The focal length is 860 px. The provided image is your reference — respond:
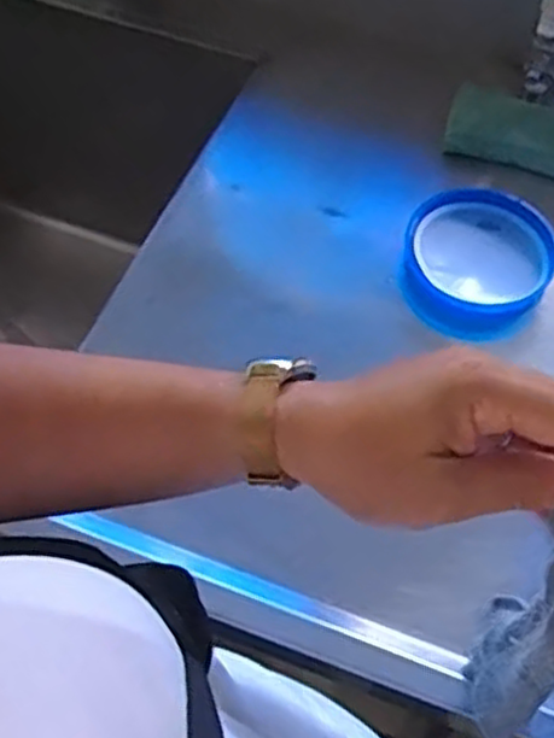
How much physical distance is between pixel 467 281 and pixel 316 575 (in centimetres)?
28.1

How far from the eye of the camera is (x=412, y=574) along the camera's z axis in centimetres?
59.4

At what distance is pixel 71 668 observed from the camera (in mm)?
249

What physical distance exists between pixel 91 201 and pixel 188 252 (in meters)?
0.813

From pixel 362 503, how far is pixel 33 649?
0.136 meters

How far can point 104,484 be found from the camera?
1.269ft

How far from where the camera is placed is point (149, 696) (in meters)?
0.263

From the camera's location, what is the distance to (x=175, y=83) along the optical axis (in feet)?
4.331

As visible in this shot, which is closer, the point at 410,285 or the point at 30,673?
the point at 30,673

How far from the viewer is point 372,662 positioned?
1.801 ft

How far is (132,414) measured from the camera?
1.189 feet

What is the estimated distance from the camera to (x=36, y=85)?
1.231 m

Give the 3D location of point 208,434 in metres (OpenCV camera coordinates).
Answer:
(-0.028, 0.027, 0.358)

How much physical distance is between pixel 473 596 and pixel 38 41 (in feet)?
3.054

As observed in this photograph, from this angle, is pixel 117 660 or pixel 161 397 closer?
pixel 117 660

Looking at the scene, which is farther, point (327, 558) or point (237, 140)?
point (237, 140)

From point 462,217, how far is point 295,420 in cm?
43.9

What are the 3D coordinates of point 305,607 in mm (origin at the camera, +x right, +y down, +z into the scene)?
(19, 153, 557)

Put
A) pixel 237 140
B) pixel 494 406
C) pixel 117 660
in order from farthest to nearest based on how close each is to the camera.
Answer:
1. pixel 237 140
2. pixel 494 406
3. pixel 117 660

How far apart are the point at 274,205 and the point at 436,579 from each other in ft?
1.151

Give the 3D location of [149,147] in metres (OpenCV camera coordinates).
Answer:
(-0.207, -0.362, 1.413)

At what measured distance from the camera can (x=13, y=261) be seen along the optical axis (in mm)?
1271

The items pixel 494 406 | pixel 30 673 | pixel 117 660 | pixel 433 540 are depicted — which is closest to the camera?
pixel 30 673
